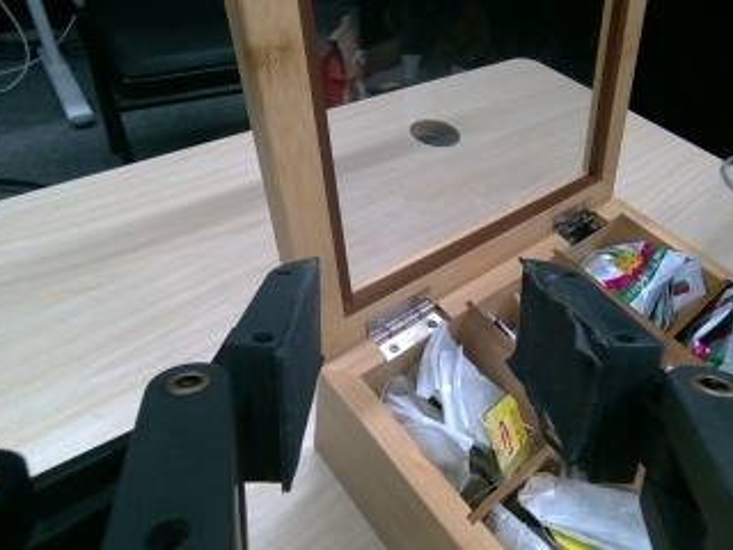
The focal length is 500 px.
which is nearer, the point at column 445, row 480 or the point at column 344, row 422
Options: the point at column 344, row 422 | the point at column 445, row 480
the point at column 445, row 480

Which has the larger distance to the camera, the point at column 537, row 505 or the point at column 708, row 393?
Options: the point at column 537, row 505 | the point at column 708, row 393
the point at column 537, row 505

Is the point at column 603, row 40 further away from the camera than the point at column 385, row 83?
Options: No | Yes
Yes

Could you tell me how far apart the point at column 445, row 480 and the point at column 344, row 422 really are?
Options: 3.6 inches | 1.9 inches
1.9 inches

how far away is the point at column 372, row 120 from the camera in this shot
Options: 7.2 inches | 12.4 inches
7.2 inches

